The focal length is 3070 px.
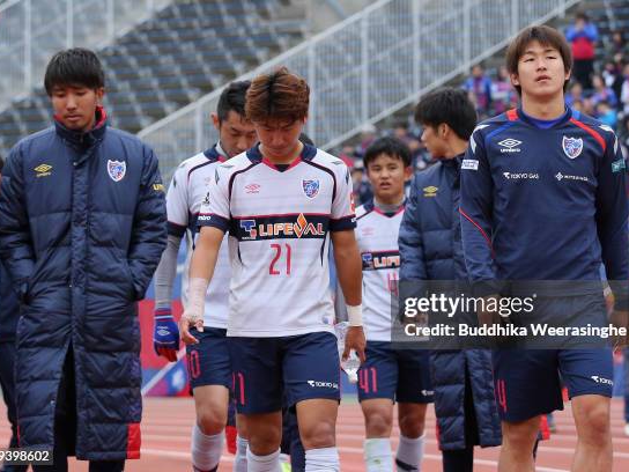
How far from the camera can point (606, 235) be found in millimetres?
14557

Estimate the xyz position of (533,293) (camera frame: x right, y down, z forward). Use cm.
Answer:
(101, 26, 1411)

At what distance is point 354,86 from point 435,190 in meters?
35.2

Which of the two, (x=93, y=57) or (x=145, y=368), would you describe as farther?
(x=145, y=368)

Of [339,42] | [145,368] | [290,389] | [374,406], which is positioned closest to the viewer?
[290,389]

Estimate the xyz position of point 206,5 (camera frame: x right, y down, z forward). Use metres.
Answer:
(-2.25, -4.80, 63.92)

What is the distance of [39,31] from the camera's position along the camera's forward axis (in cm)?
5808

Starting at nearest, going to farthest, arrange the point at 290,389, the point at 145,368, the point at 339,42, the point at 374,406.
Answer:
the point at 290,389, the point at 374,406, the point at 145,368, the point at 339,42

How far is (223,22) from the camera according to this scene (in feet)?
205

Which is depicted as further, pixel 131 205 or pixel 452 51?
pixel 452 51

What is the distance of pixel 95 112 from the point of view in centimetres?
1548

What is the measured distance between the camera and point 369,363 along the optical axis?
1914cm

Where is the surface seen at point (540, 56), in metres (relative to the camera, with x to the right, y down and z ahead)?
(1.06, -0.84, 14.43)

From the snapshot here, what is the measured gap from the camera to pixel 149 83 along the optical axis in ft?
198

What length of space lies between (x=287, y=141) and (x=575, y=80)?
1443 inches

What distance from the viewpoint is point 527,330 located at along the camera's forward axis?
1411cm

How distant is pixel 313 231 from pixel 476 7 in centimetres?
4020

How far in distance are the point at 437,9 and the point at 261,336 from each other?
40.1 m

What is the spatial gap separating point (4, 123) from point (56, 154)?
44424 millimetres

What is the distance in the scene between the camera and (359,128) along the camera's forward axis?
52.4 metres

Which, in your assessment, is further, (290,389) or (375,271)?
(375,271)

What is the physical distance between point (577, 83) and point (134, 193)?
34.7m

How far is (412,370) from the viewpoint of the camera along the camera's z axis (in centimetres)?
1911
